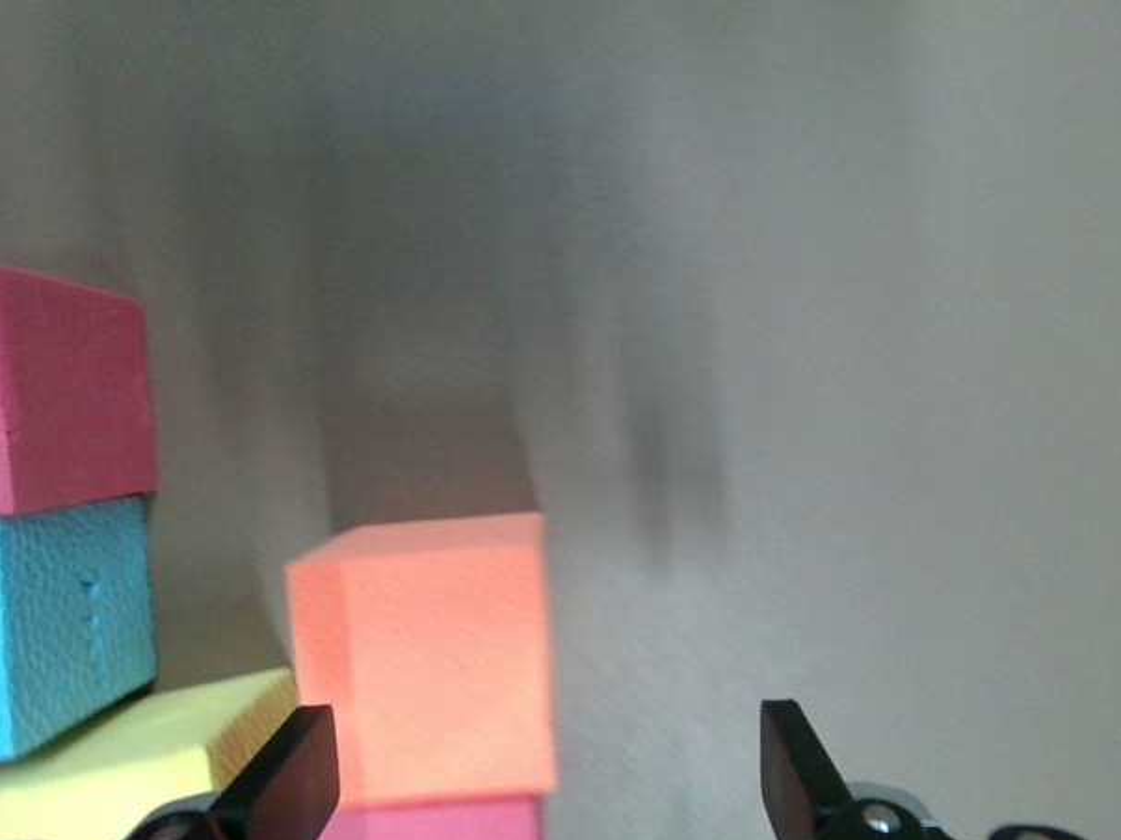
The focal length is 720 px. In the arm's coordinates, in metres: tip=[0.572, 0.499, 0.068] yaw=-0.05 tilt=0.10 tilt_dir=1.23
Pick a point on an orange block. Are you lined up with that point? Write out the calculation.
Orange block: pixel (435, 651)
Going straight down, the gripper lands at: (550, 705)
Gap right in the picture ~ -0.026 m
Gap up in the picture ~ 0.014 m
Picture right, in the arm's axes = (cos(yaw), sin(yaw)) = (cos(-0.05), sin(-0.05)) = (0.999, -0.050)
Picture up, in the arm's axes = (-sin(yaw), cos(yaw)) = (0.050, 0.999)
Move = gap right * picture right + gap up * picture up = -0.026 * (0.999, -0.050) + 0.014 * (0.050, 0.999) = (-0.025, 0.015) m
New position = tip + move = (0.572, 0.499) + (-0.025, 0.015) = (0.547, 0.514) m
Length of the move = sqrt((-0.025)**2 + 0.015**2) = 0.029 m
Lined up (within 0.02 m)? 0.029 >= 0.02, so no
